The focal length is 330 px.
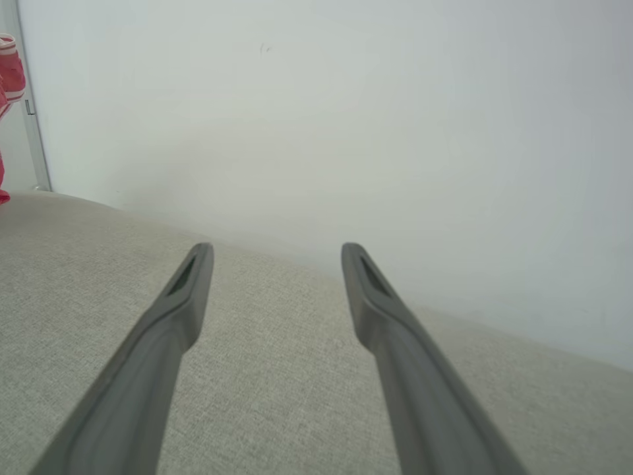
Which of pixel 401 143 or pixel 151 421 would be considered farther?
pixel 401 143

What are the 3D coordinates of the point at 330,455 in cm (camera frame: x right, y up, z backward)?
(0.8, -12.0, -17.8)

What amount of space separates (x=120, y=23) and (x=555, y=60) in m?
0.72

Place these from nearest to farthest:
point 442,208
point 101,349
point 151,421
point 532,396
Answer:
point 151,421 < point 101,349 < point 532,396 < point 442,208

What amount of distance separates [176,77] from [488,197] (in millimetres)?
564

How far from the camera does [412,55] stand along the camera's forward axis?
44.3 centimetres

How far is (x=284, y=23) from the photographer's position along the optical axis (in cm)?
48.0

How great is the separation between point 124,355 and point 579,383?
0.35 metres

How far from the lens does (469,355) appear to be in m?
0.29

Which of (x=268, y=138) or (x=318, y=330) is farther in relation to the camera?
(x=268, y=138)

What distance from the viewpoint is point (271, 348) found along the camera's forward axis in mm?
243

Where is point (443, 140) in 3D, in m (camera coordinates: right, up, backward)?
(0.174, 0.135, -0.465)

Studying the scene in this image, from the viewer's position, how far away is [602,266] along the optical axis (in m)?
0.45

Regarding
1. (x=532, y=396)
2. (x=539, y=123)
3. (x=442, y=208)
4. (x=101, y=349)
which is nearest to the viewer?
(x=101, y=349)

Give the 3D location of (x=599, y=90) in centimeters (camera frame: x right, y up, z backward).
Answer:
(32.6, 17.1, -39.5)

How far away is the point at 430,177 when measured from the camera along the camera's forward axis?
0.49 metres

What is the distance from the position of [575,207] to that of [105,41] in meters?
0.86

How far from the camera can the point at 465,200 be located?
482 millimetres

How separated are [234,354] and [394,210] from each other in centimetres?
36.3

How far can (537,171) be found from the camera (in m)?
0.44

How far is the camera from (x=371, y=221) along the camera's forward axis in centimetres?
53.5

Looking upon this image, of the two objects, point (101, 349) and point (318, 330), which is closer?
point (101, 349)

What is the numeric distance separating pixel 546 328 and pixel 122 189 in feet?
2.81
